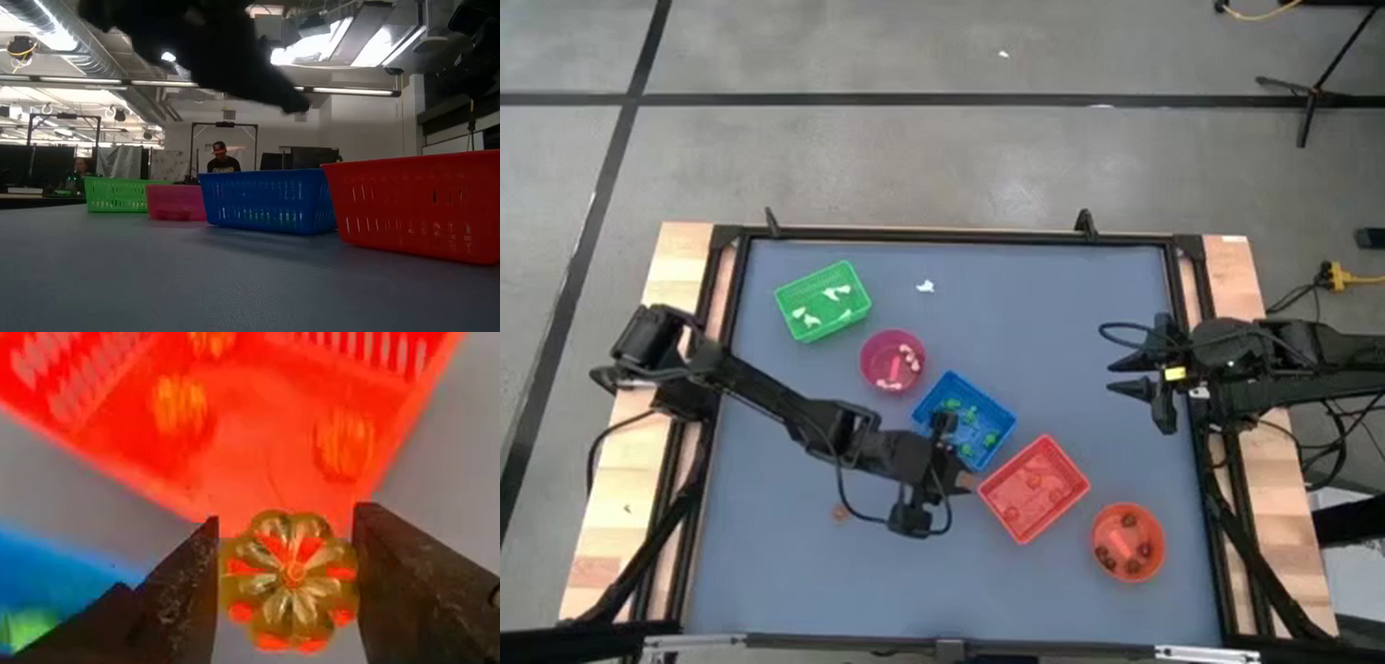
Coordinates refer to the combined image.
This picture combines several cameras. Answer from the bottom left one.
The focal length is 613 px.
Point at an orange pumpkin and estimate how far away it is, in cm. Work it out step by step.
Position in the image: (291, 580)
Opposite edges: (287, 512), (287, 649)
Size in the image = 649 - 512 = 137 px
Actual size ~ 2.1 cm
Distance from the camera = focal length * actual size / size in the image = 613 * 2.1 / 137 = 9.4 cm
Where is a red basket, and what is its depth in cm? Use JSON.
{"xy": [225, 340], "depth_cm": 26.5}
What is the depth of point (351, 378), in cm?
24.2
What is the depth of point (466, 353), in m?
0.24
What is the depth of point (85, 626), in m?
0.07
